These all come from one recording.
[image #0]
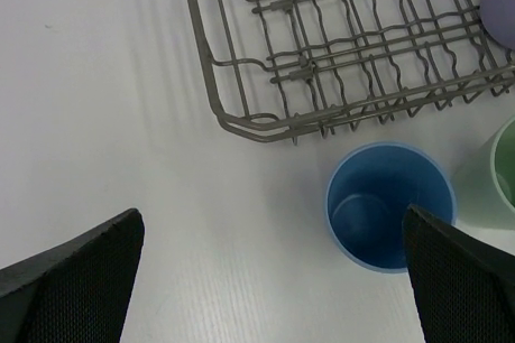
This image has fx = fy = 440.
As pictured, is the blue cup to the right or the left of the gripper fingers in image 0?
Right.
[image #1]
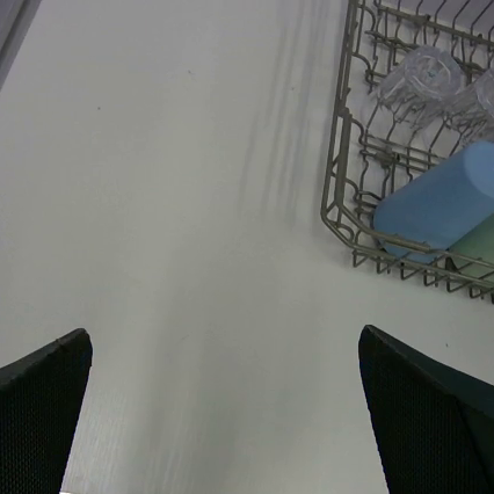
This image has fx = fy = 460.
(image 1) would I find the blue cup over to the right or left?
Right.
